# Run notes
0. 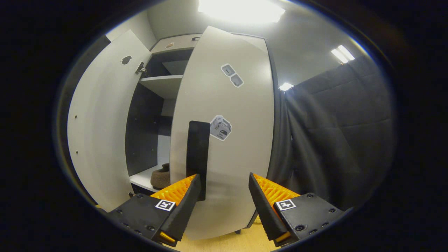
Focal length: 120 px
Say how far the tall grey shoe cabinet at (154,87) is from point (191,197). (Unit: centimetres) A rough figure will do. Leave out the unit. 51
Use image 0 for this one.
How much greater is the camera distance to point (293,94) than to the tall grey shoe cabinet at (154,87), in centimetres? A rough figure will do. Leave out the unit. 69
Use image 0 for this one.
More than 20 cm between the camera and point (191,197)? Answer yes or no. No.
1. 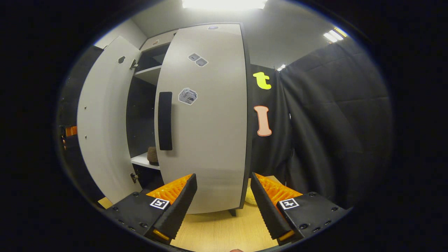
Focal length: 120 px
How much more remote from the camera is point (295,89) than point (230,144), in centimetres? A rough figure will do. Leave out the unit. 58
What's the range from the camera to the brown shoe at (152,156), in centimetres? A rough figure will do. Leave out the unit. 37
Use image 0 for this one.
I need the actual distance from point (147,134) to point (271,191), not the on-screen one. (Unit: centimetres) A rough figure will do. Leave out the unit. 58
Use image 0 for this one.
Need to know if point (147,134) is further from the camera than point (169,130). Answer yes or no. No.
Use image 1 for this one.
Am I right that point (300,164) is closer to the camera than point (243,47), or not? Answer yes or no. No.
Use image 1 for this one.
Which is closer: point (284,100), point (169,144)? point (169,144)
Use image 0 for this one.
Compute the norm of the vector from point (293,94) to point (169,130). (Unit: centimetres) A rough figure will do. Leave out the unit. 133
